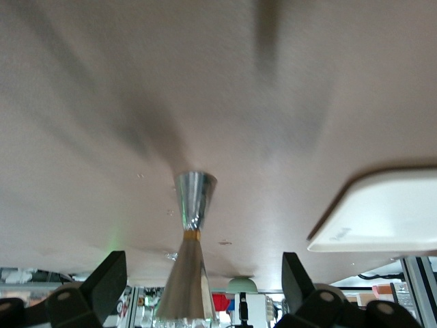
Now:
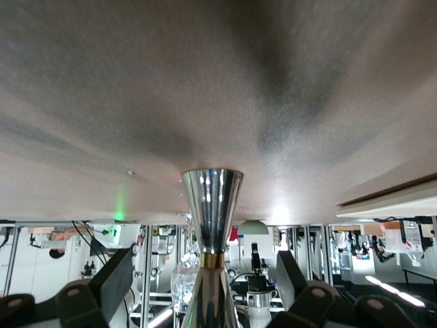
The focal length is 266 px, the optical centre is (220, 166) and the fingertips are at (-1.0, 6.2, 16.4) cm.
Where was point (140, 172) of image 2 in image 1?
[137, 175]
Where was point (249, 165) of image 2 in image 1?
[223, 170]
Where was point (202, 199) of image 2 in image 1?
[187, 196]
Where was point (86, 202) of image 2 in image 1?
[81, 231]
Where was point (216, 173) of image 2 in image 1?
[198, 175]
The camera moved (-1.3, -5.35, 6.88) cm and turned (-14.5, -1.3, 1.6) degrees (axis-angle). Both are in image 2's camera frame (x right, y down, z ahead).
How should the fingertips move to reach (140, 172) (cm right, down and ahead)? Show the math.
Match in image 1: (137, 175)
Lens distortion: small
With the camera's turn undone = (137, 175) rotated by (14.5, 1.3, -1.6) degrees = (141, 109)
Parallax in y = 109 - 172 = -63 px
Pixels from centre = 109 - 166 = -57 px
Depth = (focal length * move down - pixels from centre * move ahead) / parallax = (266 * (-5.35) - (-57) * 6.88) / (-63) = (-1423.1 - (-392.16)) / (-63) = -1030.94 / (-63) = 16.4 cm
Right of the camera = (x - centre x) * depth / focal length = (140 - 220) * 16.4 / 266 = -4.9 cm
Down from the camera = (y - centre y) * depth / focal length = (172 - 166) * 16.4 / 266 = 0.4 cm
From the fingertips = (right, down, depth) - fingertips = (-4.9, 0.4, 16.4) - (-1.0, 6.2, 16.4) = (-3.9, -5.8, 0.0) cm
Is that point where the fingertips would close? no
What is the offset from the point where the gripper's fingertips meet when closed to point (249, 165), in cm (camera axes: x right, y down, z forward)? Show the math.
Match in image 1: (223, 170)
Lens distortion: small
With the camera's turn undone = (223, 170) rotated by (14.5, 1.3, -1.6) degrees = (228, 101)
Parallax in y = 101 - 165 = -64 px
Pixels from centre = 101 - 166 = -65 px
Depth = (focal length * move down - pixels from centre * move ahead) / parallax = (266 * (-5.35) - (-65) * 6.88) / (-64) = (-1423.1 - (-447.2)) / (-64) = -975.9 / (-64) = 15.2 cm
Right of the camera = (x - centre x) * depth / focal length = (249 - 220) * 15.2 / 266 = 1.7 cm
Down from the camera = (y - centre y) * depth / focal length = (165 - 166) * 15.2 / 266 = -0.1 cm
From the fingertips = (right, down, depth) - fingertips = (1.7, -0.1, 15.2) - (-1.0, 6.2, 16.4) = (2.7, -6.3, -1.2) cm
Is that point where the fingertips would close? no
